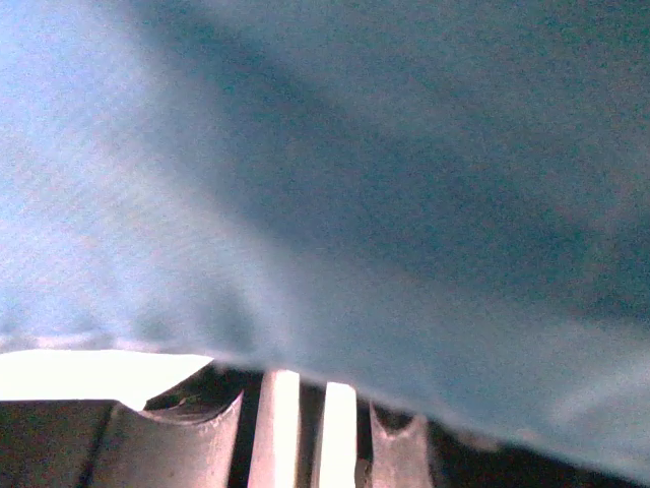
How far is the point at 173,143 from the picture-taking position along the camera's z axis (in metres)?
0.088

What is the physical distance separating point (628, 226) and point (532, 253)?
0.93 inches

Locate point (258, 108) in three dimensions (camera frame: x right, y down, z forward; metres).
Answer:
(-0.013, -0.027, 0.088)

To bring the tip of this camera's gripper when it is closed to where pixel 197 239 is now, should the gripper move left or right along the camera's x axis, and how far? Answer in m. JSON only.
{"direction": "left", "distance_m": 0.025}

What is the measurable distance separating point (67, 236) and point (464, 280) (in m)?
0.085

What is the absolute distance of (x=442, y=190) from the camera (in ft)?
0.296

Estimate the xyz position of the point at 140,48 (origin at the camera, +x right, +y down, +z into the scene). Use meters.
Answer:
(-0.035, -0.037, 0.084)

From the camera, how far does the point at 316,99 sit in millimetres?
88

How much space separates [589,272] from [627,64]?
44 mm

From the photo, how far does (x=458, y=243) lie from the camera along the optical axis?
0.090m

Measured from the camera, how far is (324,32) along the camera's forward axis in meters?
0.085

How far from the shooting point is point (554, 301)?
3.62 inches

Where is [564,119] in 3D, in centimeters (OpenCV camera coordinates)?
(5.1, -2.6, 9.0)

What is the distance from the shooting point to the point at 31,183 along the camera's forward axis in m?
0.092

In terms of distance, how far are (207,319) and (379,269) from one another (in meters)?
0.039

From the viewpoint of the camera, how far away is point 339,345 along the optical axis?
0.093 meters

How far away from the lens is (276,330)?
9.5 cm

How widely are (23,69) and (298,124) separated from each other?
2.10 inches

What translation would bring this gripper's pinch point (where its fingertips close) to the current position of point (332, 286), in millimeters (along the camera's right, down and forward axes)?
(3, -17, -56)

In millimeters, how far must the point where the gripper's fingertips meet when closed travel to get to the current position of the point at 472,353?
65
